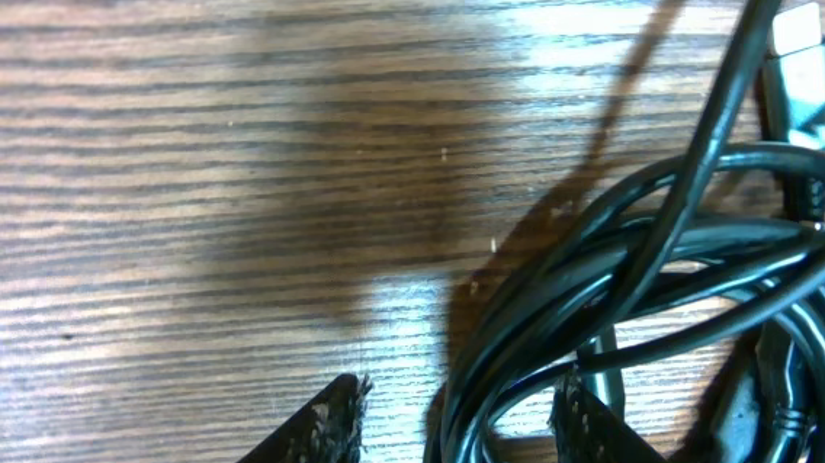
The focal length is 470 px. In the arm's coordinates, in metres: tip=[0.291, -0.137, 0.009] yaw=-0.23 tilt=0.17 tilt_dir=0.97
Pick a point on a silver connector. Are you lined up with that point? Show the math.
Silver connector: at (795, 37)
Where the gripper would land: (461, 391)
Error right in the picture ≈ 0.069 m
Error up in the picture ≈ 0.072 m
Picture right, in the arm's axes = (cos(yaw), sin(yaw)) = (cos(-0.23), sin(-0.23)) = (0.974, -0.228)
Picture up, in the arm's axes = (-sin(yaw), cos(yaw)) = (0.228, 0.974)
Move = error right * picture right + error up * picture up = 0.069 * (0.974, -0.228) + 0.072 * (0.228, 0.974) = (0.084, 0.054) m
Goal = tip + move = (0.291, -0.137) + (0.084, 0.054) = (0.375, -0.083) m
Distance to move = sqrt(0.084^2 + 0.054^2) = 0.100 m
Lined up (within 0.02 m)? 0.100 >= 0.02, so no
